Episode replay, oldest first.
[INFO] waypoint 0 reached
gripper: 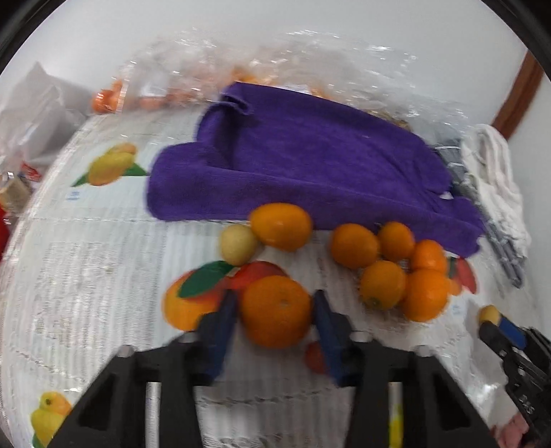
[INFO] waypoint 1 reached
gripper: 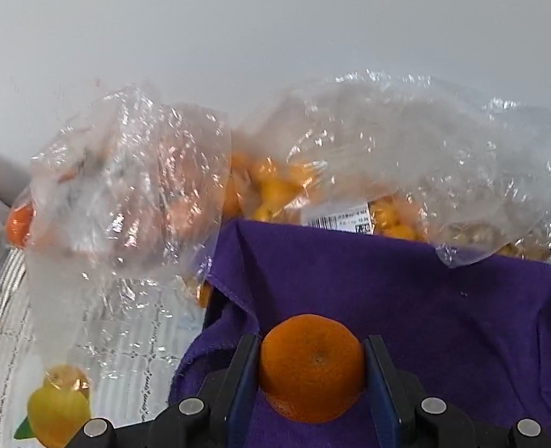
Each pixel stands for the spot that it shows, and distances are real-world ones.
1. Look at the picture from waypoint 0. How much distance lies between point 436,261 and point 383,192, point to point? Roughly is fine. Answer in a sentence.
It's about 100 millimeters.
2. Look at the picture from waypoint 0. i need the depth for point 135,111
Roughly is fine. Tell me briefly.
Around 233 millimeters.
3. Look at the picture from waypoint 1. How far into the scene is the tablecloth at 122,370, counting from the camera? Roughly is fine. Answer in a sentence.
The depth is 190 millimeters.
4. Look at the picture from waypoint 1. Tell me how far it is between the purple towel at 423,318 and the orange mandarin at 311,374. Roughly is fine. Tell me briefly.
Straight line: 174 millimeters.
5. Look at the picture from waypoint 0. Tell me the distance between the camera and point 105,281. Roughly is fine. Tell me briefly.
Estimated at 109 millimeters.
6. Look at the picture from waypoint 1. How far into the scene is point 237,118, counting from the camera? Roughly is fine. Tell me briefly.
294 millimeters, roughly.
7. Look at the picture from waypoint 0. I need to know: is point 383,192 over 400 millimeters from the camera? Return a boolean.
False
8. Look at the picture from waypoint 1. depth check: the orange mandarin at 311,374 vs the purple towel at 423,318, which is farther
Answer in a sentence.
I think the purple towel.
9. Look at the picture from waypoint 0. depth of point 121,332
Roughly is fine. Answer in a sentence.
It's roughly 94 millimeters from the lens.
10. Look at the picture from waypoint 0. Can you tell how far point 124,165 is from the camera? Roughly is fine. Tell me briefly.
172 millimeters, roughly.
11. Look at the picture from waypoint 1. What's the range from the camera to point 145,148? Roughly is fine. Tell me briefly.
Roughly 225 millimeters.
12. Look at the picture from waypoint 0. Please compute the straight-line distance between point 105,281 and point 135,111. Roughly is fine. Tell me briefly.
Approximately 247 millimeters.
